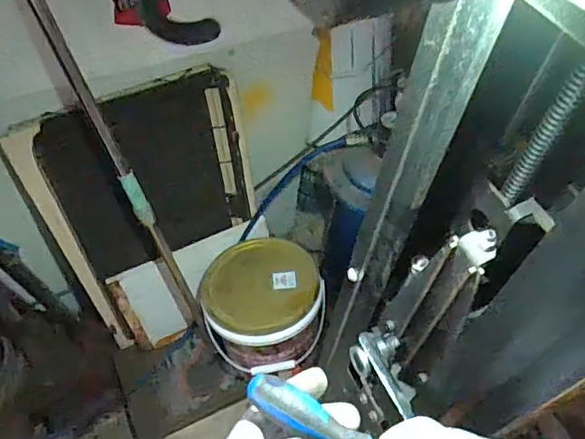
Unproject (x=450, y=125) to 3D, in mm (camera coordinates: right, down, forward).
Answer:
(81, -48, 274)

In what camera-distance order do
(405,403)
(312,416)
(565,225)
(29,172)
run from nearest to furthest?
(565,225) → (312,416) → (405,403) → (29,172)

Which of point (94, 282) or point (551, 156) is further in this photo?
point (94, 282)

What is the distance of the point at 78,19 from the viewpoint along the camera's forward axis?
2.675 feet

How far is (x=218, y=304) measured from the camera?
1143mm

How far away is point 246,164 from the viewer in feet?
3.854

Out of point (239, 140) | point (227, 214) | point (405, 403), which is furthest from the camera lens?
point (227, 214)

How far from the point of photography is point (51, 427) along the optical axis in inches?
48.66

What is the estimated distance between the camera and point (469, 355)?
35.3 centimetres

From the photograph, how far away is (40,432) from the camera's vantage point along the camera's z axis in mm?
1217

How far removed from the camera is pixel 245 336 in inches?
44.69

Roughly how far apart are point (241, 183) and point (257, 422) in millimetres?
901

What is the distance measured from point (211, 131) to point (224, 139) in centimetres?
3.4

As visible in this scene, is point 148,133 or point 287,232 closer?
point 148,133

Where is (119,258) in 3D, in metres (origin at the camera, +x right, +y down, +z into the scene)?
(-0.372, 0.084, 1.140)

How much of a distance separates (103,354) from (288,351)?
1.535 feet

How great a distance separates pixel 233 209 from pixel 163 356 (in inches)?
17.44

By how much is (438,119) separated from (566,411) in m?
1.459

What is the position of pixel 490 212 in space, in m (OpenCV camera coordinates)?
(0.134, -0.005, 0.359)

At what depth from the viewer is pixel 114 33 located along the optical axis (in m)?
0.860

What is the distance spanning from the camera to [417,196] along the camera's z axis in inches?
12.78

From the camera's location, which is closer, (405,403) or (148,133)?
(405,403)

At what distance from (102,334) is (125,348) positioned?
0.077 metres
